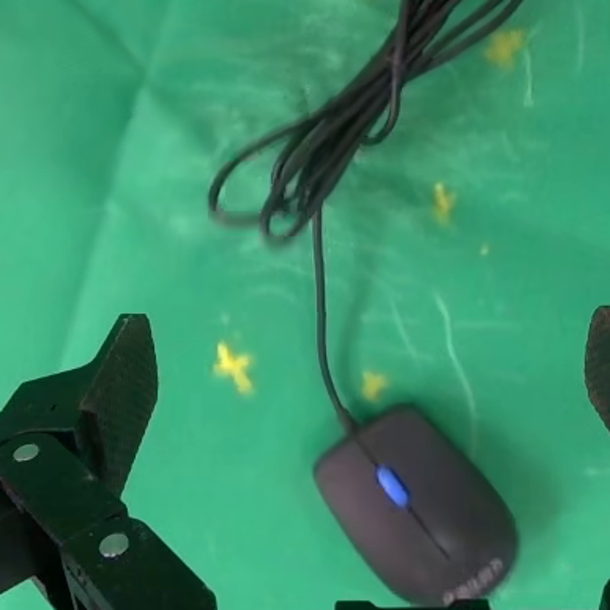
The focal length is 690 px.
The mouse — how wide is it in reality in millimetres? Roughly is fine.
61 millimetres
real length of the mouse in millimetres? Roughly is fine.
91 millimetres
